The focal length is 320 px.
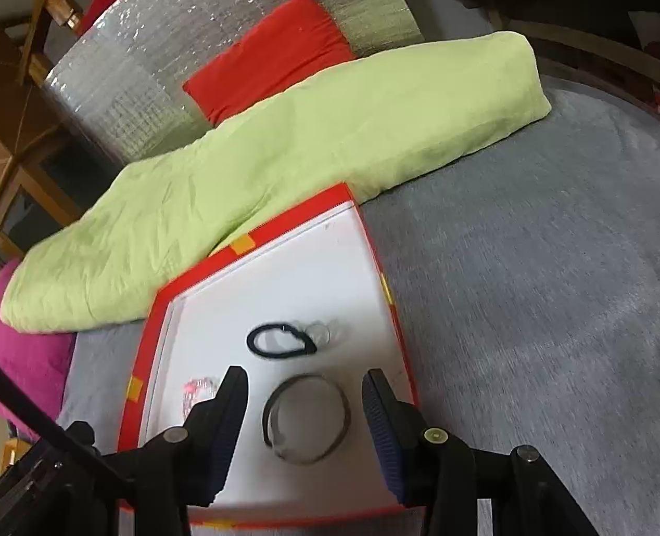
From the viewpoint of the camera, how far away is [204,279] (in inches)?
13.74

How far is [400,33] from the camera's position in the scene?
642 mm

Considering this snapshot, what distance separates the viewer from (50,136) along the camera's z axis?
0.636 metres

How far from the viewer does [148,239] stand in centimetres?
35.0

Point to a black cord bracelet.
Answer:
(281, 339)

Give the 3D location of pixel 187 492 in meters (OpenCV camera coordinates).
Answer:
(-0.036, 0.058, 0.062)

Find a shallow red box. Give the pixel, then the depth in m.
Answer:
(151,336), 0.318 m

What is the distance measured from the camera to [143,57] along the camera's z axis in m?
0.617

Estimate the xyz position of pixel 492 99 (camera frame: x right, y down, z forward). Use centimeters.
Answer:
(16.0, -16.5, 25.0)

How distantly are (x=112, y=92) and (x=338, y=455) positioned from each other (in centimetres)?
101.4

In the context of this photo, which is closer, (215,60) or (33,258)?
(33,258)

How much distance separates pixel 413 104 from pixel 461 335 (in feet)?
0.713

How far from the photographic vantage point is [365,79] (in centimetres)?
31.2

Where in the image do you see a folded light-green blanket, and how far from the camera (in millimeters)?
(297, 154), 326 millimeters

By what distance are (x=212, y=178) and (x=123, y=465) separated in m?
0.335

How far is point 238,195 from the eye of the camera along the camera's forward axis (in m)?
0.326

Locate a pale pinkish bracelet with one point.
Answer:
(198, 390)

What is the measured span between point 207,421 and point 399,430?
5.6 centimetres

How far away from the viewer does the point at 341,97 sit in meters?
0.322

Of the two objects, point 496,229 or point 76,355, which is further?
point 76,355

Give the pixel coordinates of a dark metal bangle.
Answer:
(306, 419)

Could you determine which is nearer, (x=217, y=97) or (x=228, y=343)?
(x=228, y=343)
